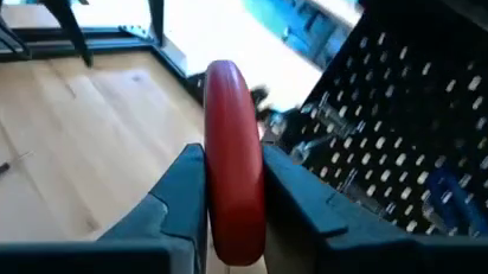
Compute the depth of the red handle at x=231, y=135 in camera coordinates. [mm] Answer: 93 mm
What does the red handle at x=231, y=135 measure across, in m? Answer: 0.013 m
